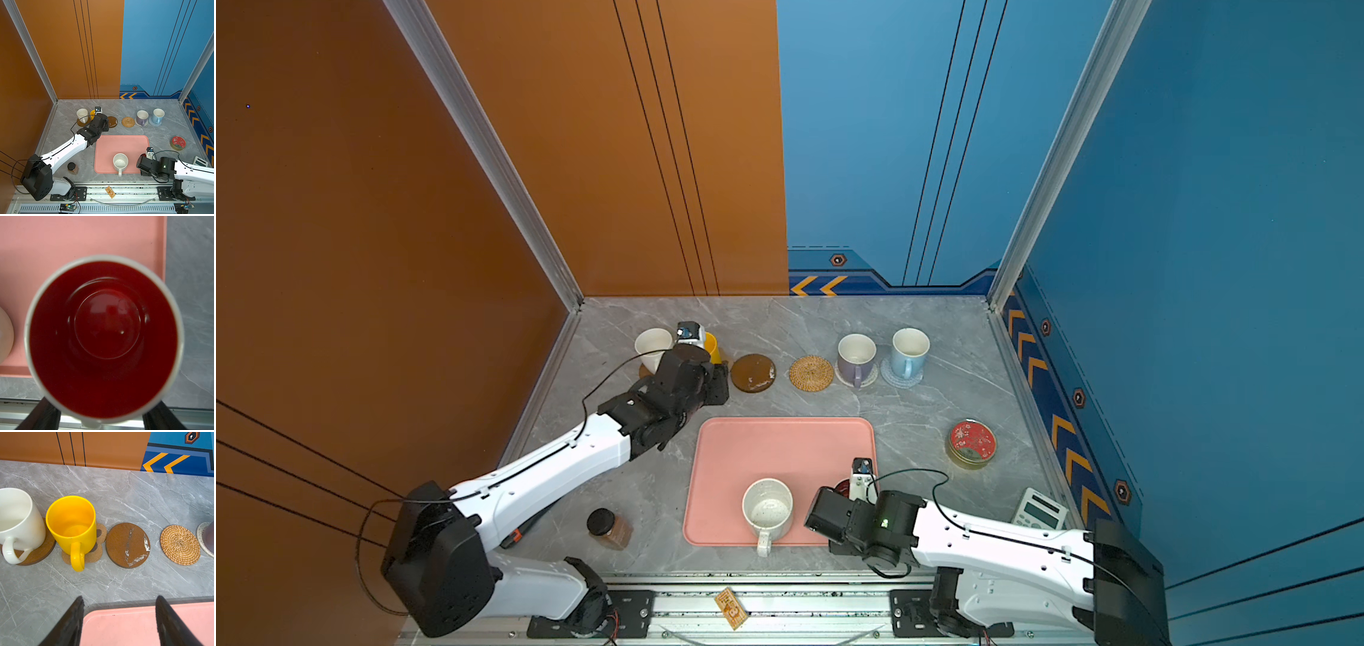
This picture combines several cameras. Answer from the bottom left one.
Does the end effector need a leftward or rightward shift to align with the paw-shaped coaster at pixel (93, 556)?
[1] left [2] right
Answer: 1
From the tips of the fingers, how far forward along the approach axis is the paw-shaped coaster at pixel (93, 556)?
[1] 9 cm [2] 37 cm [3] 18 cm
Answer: 3
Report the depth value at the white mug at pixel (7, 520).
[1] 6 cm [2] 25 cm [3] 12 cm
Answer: 2
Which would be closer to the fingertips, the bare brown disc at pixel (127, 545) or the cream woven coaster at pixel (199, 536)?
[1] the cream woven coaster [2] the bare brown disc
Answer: 2
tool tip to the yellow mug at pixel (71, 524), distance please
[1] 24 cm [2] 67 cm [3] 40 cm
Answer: 1
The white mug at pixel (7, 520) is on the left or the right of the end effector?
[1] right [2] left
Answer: 2
